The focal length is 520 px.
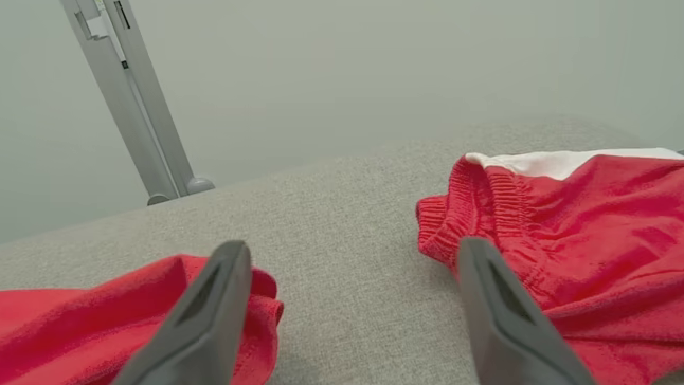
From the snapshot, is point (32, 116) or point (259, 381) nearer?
point (259, 381)

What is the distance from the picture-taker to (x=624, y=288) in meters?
0.208

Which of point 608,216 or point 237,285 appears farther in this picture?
point 608,216

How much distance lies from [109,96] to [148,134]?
0.234ft

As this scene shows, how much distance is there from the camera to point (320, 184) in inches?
16.51

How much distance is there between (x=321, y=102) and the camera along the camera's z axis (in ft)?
2.505

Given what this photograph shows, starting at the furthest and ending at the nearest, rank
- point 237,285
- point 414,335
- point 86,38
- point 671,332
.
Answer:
point 86,38 > point 414,335 > point 671,332 > point 237,285

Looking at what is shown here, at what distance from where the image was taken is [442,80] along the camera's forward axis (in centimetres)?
78.1

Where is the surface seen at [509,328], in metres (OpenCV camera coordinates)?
(0.026, 0.021, 0.081)

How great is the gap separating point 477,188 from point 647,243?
0.301 feet

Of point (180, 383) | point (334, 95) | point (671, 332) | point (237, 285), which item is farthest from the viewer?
point (334, 95)

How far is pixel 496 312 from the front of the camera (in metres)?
0.085

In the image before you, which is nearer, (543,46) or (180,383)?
(180,383)

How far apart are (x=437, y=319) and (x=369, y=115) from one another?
55.5 centimetres

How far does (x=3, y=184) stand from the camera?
0.720 m

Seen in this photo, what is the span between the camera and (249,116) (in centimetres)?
75.4

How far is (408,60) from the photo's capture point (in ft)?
2.490

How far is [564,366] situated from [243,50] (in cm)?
69.4

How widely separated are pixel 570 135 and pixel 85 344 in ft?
1.262

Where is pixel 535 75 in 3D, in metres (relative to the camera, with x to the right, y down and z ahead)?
(0.293, -0.177, 0.803)

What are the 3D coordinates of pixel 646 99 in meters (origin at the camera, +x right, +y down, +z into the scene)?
(0.496, -0.151, 0.857)

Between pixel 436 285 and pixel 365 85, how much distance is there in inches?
20.59

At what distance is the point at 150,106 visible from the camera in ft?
2.366
